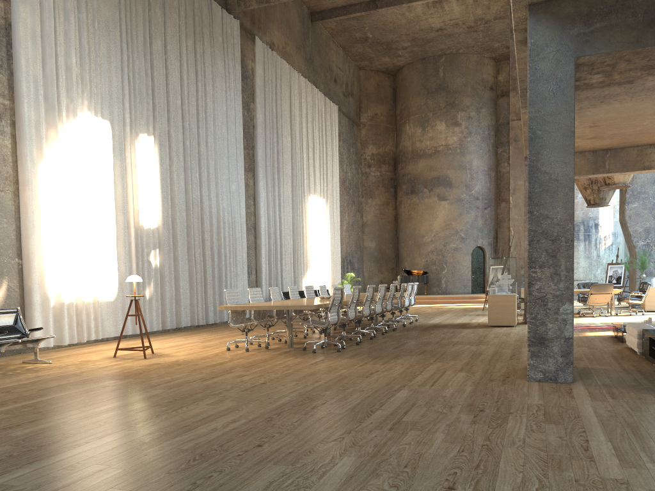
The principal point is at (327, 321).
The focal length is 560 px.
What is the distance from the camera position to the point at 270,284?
59.7ft

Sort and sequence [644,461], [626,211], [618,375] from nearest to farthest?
[644,461] → [618,375] → [626,211]

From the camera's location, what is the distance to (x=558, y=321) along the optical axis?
581 centimetres

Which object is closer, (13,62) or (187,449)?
(187,449)

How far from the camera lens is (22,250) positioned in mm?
9586

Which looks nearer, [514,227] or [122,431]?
[122,431]

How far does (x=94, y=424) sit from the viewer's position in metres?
4.56

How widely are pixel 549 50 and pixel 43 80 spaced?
8.51m

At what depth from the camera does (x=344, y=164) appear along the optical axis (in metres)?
25.8

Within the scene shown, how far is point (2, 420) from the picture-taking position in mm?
4751

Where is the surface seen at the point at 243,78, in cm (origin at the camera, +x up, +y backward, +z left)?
(728, -1686, 252)

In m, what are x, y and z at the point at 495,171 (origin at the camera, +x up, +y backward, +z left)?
(7.32, -27.44, -8.20)

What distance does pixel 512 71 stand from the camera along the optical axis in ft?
63.7

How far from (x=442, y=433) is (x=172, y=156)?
11.3 meters

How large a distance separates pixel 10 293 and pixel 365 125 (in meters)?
22.2

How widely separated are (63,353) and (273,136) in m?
11.4

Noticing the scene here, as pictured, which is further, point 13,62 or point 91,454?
point 13,62

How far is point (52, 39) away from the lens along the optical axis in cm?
994

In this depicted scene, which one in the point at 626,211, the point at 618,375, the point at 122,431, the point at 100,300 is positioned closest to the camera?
the point at 122,431

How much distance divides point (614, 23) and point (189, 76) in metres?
11.0

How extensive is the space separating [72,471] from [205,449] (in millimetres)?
818

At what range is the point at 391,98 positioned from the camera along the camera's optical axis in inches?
1132

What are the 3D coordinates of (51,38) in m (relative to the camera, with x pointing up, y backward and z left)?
(5.00, -9.92, 4.87)
